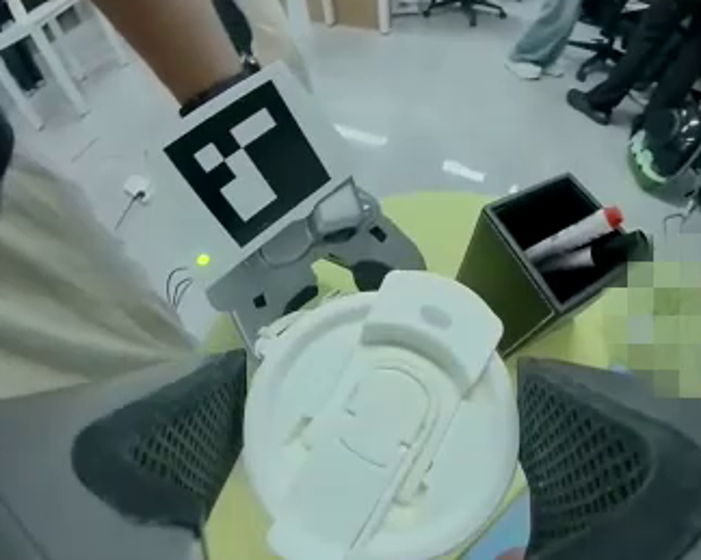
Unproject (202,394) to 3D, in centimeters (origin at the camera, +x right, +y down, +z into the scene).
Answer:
(-3.5, 2.8, 7.7)

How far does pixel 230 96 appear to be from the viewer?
4.25 inches

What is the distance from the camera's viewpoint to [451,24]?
1.911 metres

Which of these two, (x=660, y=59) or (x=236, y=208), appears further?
(x=660, y=59)

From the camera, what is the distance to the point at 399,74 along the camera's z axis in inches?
64.61

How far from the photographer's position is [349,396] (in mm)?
85

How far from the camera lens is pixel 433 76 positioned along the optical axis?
1.592 meters

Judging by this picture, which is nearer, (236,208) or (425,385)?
(425,385)

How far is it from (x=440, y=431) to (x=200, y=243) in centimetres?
10.6

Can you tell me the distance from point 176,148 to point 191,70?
3.45 inches

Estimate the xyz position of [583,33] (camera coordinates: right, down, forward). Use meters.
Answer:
(1.768, -1.785, 1.643)

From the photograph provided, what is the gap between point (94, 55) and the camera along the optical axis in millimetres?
2297

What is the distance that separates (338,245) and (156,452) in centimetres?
13.1

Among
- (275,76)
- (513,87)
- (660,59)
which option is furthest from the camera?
(513,87)

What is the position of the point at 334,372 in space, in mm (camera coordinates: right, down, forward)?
(-4, 25, 89)

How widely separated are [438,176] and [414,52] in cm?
114.3

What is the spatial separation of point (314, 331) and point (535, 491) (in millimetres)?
76

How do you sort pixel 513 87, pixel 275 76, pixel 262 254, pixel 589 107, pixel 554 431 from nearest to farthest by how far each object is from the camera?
pixel 554 431 → pixel 275 76 → pixel 262 254 → pixel 589 107 → pixel 513 87

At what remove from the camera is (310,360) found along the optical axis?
0.303 ft

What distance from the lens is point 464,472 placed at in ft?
0.256

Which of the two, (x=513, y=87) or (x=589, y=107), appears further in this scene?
(x=513, y=87)

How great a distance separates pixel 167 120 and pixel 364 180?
4.322ft

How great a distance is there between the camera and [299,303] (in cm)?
18.0
